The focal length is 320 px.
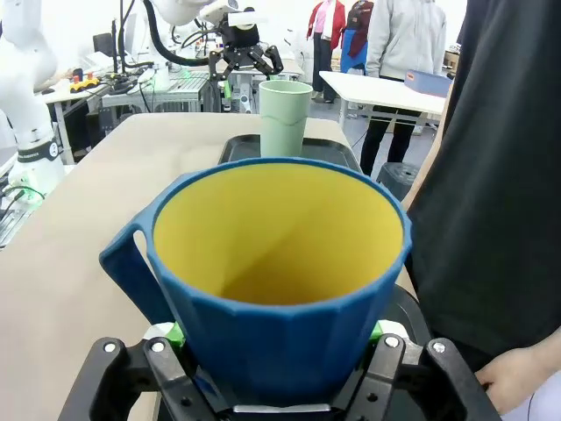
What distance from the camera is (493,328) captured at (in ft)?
0.900

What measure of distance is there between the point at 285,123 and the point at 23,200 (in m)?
0.714

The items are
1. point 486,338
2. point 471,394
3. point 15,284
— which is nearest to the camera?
point 471,394

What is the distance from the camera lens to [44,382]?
221mm

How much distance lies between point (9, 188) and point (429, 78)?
1774 millimetres

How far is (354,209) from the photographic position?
11.1cm

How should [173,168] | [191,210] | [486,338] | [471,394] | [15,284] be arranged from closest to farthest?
[471,394], [191,210], [486,338], [15,284], [173,168]

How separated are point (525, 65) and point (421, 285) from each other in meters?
0.287

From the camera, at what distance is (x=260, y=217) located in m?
0.126

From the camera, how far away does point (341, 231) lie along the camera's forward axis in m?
0.119

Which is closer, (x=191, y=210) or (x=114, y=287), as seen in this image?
(x=191, y=210)

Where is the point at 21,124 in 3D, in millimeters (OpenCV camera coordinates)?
(-638, -227, 568)

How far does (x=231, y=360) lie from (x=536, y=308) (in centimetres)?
31.4

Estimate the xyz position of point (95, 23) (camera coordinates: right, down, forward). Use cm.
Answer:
(-247.4, -258.2, 313.6)

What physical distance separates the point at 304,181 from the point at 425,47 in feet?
6.427

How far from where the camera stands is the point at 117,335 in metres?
0.286

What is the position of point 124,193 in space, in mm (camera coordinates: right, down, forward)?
(-270, -41, 499)

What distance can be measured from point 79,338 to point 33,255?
0.601 ft

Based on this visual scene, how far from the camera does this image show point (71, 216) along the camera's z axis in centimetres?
44.0

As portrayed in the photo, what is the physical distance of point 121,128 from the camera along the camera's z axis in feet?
2.440

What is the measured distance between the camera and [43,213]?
43.8 cm

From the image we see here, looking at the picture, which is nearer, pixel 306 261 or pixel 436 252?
pixel 306 261

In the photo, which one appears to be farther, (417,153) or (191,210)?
(417,153)
